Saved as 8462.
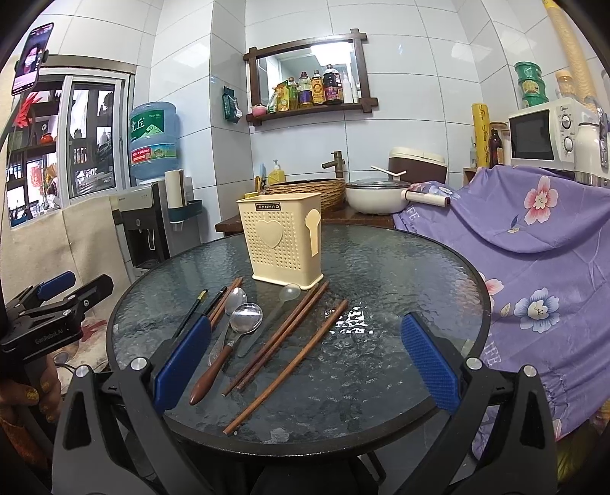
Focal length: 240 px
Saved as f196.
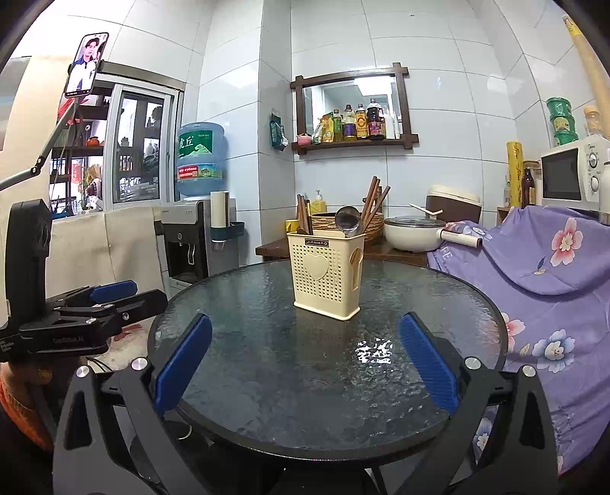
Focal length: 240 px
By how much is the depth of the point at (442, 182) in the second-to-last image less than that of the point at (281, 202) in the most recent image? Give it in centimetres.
40.5
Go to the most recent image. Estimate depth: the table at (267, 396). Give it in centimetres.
23.7
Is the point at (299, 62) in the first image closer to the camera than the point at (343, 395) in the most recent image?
no
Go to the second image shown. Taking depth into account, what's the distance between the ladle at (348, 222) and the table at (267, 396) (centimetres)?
31.2
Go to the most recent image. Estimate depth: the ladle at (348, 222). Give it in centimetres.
41.8
